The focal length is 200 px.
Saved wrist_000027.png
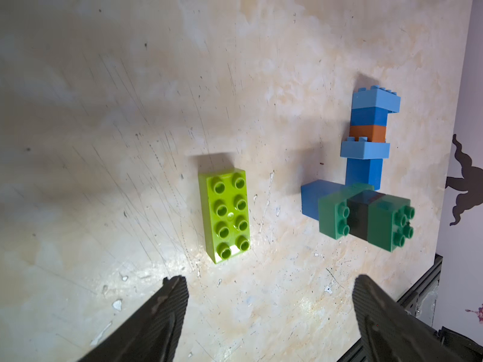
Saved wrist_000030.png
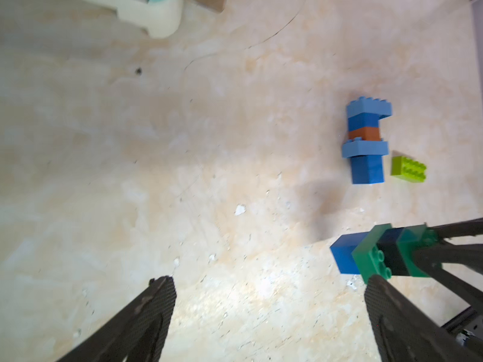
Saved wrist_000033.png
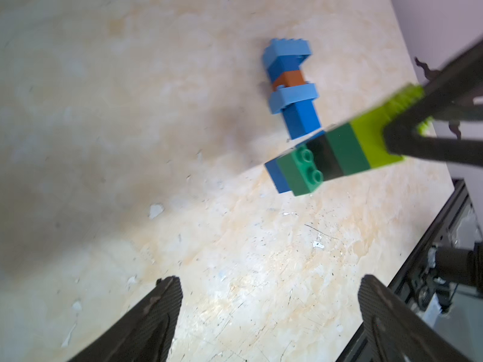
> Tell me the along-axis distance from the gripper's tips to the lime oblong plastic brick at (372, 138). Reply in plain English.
47 millimeters more.
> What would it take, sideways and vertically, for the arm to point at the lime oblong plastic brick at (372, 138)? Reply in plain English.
58 millimeters to the right and 54 millimeters up to line up with the lime oblong plastic brick at (372, 138).
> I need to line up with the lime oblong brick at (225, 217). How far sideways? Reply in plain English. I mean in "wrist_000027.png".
For the lime oblong brick at (225, 217): 31 millimeters to the left.
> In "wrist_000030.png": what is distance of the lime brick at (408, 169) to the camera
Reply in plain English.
Close to 339 millimeters.
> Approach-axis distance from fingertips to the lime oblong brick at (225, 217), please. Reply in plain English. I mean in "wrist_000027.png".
Approximately 57 millimeters.
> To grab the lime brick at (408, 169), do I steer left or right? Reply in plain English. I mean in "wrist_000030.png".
Right, that's it.
